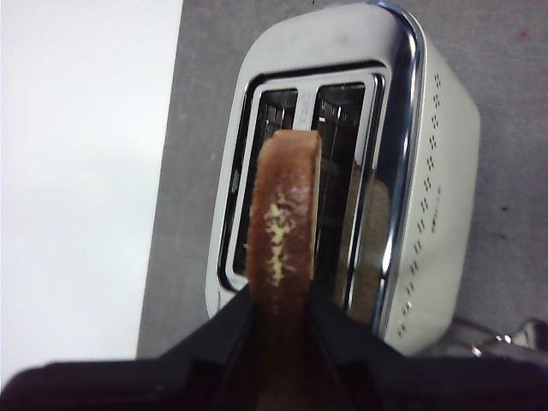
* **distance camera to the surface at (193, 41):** 65.7 centimeters.
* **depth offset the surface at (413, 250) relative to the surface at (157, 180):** -43.0 centimeters.
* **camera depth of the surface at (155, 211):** 67.4 centimeters.
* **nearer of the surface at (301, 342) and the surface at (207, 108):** The surface at (301, 342).
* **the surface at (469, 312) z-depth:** 35.7 centimeters.
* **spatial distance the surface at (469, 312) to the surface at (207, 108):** 45.9 centimeters.
